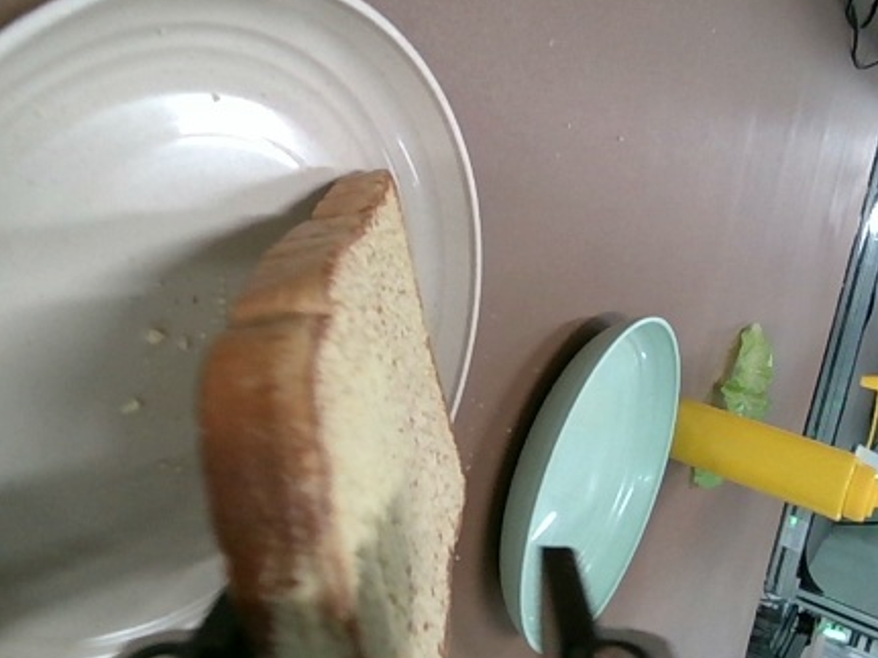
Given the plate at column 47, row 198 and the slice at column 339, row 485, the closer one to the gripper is the slice.
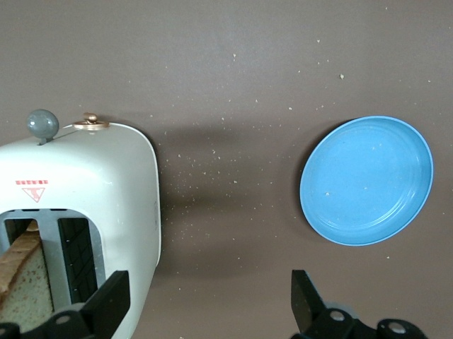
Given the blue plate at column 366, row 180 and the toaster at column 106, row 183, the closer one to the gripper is the toaster.
